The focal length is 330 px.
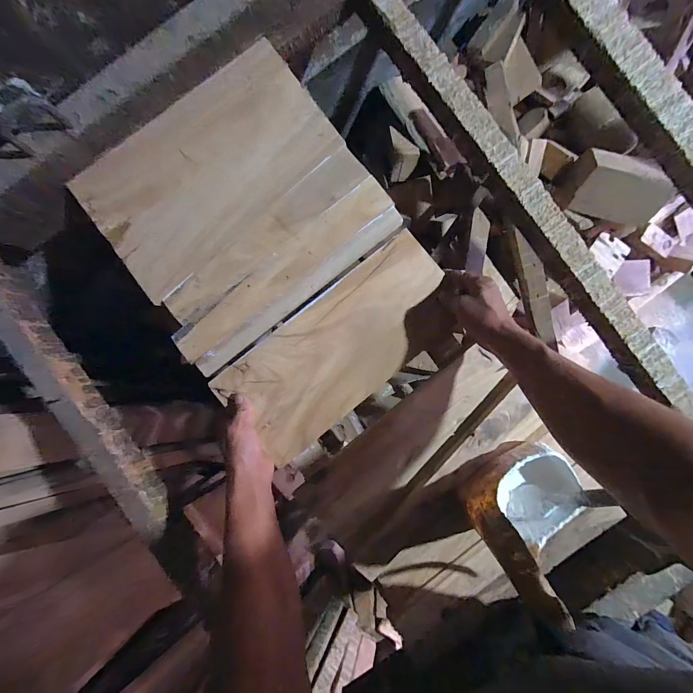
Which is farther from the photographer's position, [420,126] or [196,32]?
[420,126]

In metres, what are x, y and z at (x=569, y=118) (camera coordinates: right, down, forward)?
(0.727, -0.744, 1.072)

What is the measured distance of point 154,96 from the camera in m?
0.493

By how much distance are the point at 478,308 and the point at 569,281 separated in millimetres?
233

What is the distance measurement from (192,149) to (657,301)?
1.615 m

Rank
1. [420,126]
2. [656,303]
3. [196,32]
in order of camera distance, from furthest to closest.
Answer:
[656,303] > [420,126] > [196,32]

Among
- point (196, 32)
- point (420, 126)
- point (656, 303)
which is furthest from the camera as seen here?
point (656, 303)

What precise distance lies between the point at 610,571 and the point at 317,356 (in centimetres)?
53.0

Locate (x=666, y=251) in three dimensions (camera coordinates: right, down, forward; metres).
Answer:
(1.117, -0.332, 1.147)

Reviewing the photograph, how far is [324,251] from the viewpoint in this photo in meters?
0.519

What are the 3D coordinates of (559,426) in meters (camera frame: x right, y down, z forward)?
(0.234, 0.088, 0.361)

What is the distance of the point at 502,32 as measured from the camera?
89.5 cm

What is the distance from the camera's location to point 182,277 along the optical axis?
0.520 meters

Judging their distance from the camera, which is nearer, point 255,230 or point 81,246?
point 255,230

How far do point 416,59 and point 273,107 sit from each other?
0.810ft

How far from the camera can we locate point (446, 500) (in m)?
0.512

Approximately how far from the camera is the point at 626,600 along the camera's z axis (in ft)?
1.498

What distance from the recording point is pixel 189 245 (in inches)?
20.56

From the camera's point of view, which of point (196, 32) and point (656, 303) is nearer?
point (196, 32)

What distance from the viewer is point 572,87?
100.7 cm

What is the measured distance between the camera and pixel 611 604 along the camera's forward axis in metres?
0.454

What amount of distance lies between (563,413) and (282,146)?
532mm

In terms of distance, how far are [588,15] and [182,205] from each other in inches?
28.14
